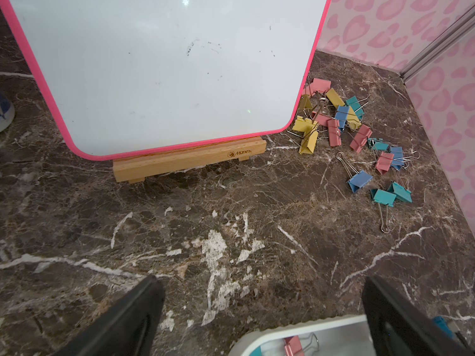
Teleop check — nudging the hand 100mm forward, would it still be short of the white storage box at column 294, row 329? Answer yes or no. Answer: No.
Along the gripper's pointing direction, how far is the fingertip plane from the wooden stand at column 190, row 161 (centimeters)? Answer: 17.6cm.
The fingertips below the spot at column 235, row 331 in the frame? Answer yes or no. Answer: No.
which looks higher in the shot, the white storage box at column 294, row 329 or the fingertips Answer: The fingertips.
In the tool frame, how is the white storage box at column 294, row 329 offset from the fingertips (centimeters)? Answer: 3.3cm to the right, 15.8cm down, 6.4cm forward.
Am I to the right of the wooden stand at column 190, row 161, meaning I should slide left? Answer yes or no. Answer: Yes.
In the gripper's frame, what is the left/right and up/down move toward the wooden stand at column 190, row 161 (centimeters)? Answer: 9.1cm to the left, 2.7cm down.
